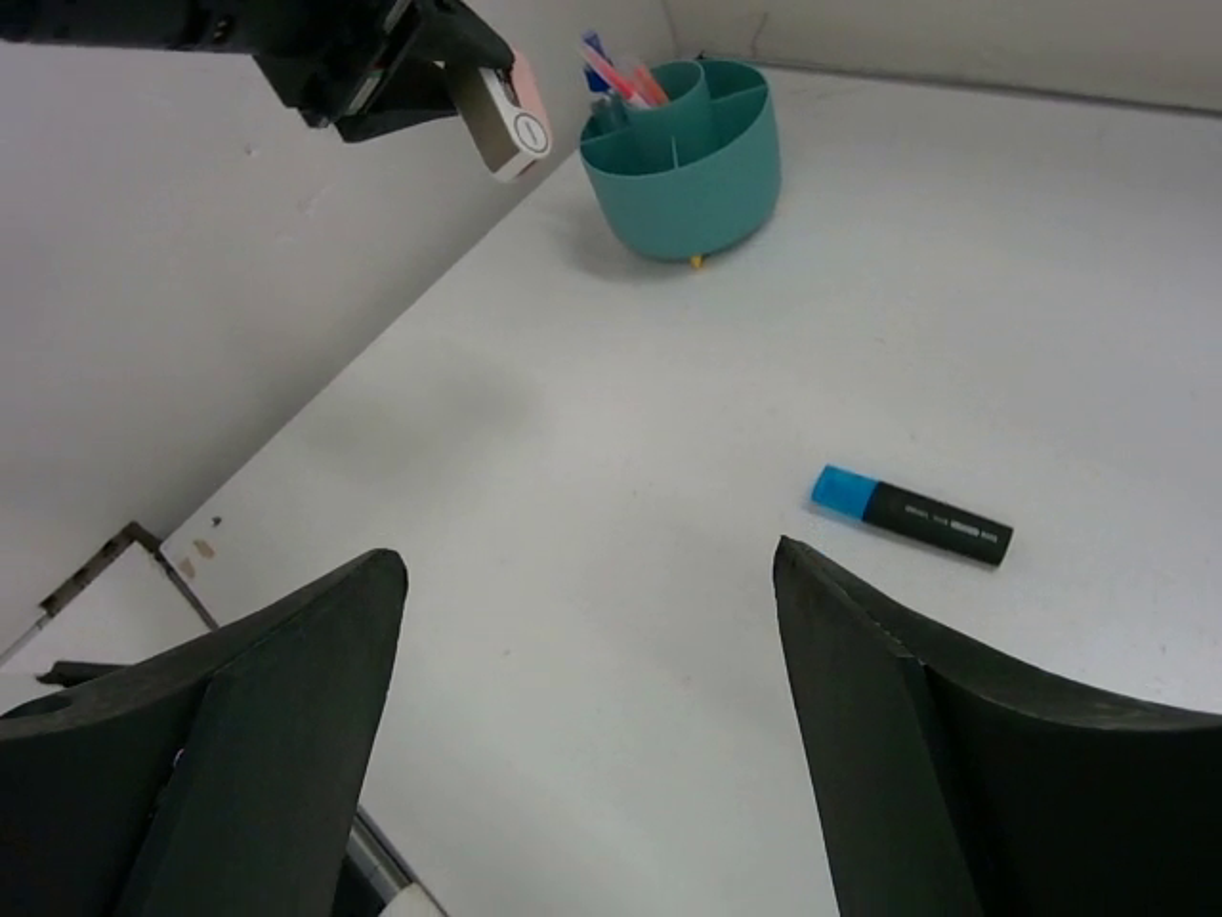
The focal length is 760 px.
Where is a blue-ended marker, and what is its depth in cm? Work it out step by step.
Position in the image: (888, 507)
Edges: (815, 482), (1007, 548)
Apparent span = sqrt((1007 - 815)**2 + (548 - 482)**2) = 203 px
True span ~ 10.4 cm
Distance from the camera = focal length * true span / apparent span = 760 * 10.4 / 203 = 38.9 cm
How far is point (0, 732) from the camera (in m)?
0.062
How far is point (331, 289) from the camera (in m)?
0.665
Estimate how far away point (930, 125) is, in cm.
61.1
